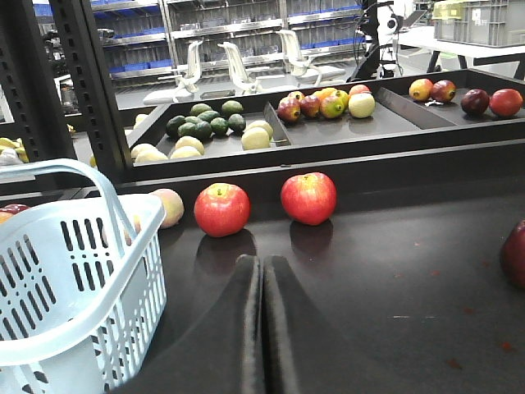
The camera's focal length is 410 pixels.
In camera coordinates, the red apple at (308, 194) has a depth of 69 cm.
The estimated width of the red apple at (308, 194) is 10 cm.
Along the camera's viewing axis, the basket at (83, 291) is 59 cm out.
